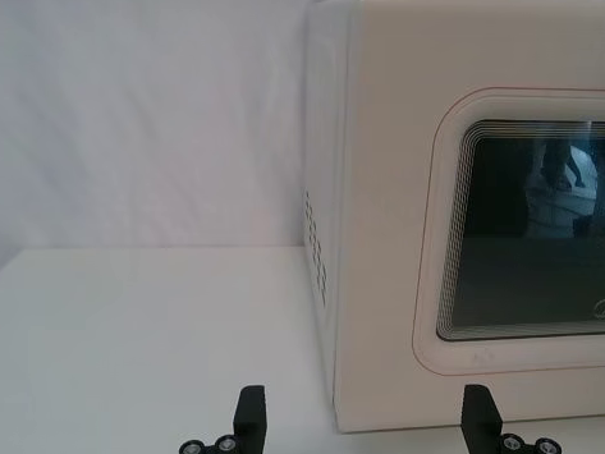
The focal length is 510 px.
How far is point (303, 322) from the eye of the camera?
444 millimetres

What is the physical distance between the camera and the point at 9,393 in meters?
0.357

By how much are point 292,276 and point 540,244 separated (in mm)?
290

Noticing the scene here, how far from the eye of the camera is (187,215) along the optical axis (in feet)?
1.865

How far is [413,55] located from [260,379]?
25.8 cm

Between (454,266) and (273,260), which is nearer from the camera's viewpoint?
(454,266)

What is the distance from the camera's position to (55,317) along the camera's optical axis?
1.453 ft

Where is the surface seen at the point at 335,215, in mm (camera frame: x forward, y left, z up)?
(270, -18, 6)

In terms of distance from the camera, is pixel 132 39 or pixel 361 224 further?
pixel 132 39

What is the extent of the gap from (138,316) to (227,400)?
135mm

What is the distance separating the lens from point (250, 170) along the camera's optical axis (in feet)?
1.809

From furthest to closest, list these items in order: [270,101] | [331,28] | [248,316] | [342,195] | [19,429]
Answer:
[270,101] → [248,316] → [19,429] → [331,28] → [342,195]

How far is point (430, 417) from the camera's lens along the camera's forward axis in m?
0.307

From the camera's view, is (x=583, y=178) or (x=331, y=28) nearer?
(x=583, y=178)

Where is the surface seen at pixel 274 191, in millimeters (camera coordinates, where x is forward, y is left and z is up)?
(562, 30, 39)

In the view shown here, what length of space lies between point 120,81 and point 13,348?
0.264 metres

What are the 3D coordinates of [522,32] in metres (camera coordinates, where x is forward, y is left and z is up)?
(0.213, -0.095, 0.084)

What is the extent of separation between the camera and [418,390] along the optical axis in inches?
11.67

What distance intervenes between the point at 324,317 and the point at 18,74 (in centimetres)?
38.8

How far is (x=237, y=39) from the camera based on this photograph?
0.495 meters

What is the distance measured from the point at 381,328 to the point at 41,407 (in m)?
0.237

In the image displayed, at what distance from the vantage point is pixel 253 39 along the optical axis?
495mm

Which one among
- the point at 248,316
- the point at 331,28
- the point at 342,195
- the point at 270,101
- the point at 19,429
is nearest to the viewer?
the point at 342,195
